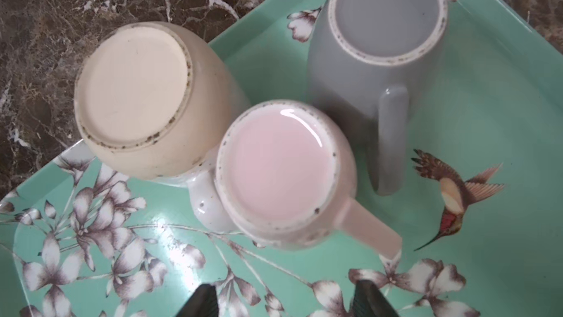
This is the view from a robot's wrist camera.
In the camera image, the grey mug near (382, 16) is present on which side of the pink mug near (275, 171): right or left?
right
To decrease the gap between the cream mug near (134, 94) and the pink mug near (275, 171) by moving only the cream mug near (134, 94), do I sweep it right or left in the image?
right
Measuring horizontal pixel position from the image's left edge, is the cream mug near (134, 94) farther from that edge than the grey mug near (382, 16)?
no
